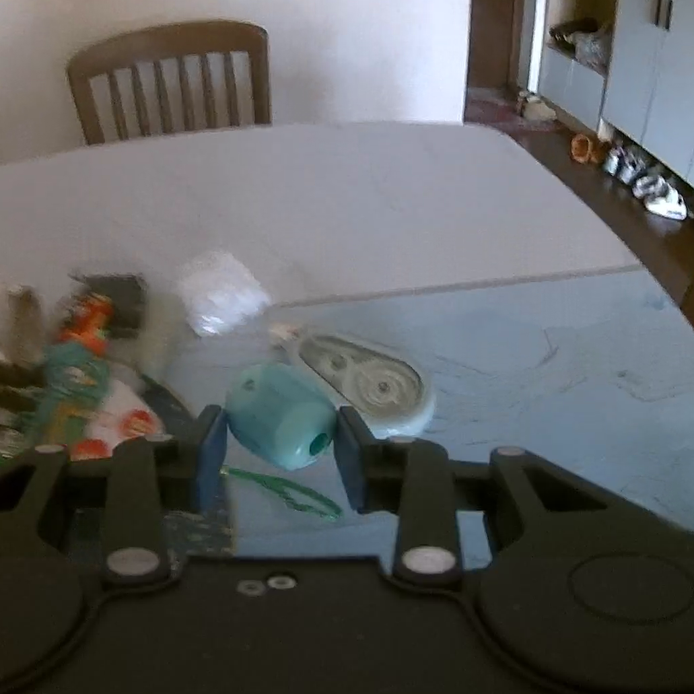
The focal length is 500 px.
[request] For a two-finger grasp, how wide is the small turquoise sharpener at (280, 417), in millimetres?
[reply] 33
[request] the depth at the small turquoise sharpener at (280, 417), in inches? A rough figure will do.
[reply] 5
